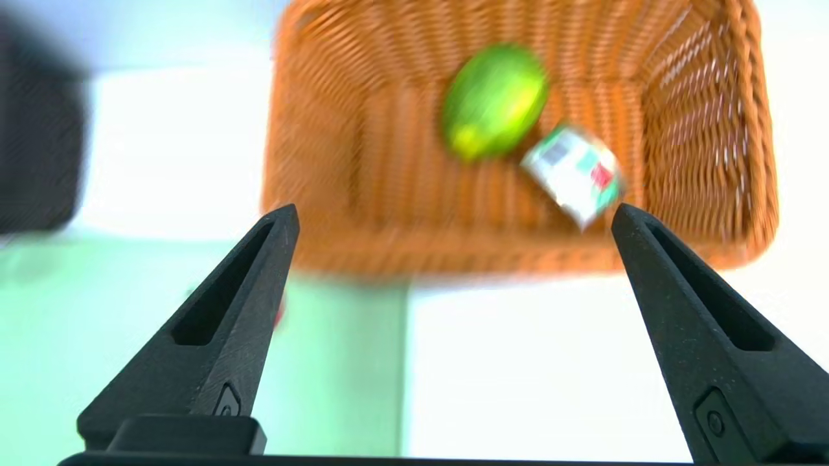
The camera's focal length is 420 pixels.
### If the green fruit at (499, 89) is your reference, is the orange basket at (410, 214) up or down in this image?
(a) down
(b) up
a

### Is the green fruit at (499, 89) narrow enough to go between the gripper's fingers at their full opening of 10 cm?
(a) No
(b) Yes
b

